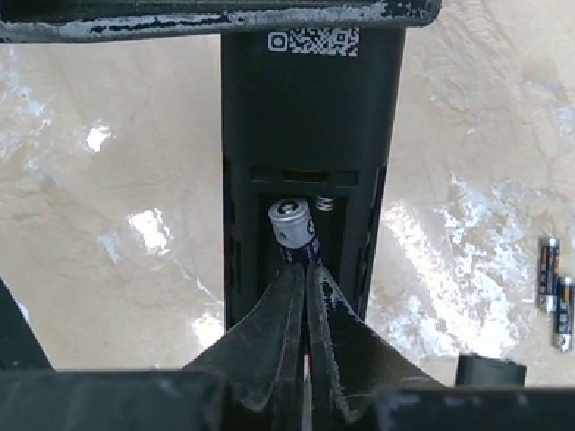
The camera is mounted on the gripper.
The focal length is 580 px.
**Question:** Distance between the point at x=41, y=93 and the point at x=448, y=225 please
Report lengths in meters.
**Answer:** 0.266 metres

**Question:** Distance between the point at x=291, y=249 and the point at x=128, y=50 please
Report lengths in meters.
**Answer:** 0.273 metres

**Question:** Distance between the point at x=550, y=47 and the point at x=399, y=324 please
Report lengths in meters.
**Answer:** 0.192 metres

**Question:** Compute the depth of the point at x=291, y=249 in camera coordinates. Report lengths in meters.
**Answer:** 0.138 metres

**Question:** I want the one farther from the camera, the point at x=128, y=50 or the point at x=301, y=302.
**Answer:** the point at x=128, y=50

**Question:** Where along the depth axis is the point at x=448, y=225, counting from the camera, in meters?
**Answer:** 0.342 metres

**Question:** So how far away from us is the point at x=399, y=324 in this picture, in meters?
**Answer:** 0.341 metres

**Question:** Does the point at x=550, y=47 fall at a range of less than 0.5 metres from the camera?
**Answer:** yes

